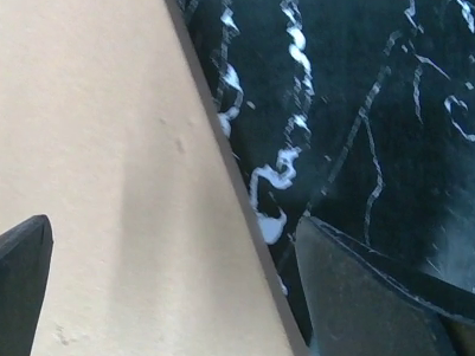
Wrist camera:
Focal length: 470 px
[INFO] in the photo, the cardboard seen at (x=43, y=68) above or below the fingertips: above
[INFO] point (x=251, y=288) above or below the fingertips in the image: below
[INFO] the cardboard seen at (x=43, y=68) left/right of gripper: left
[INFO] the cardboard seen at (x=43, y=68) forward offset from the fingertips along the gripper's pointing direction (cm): 11
